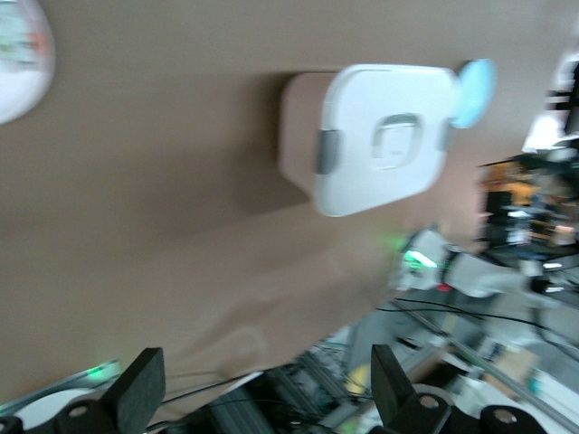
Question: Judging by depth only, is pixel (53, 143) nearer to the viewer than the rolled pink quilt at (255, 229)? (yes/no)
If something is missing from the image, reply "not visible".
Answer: not visible

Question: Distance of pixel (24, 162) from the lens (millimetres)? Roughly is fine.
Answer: 422mm

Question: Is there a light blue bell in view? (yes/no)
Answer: no

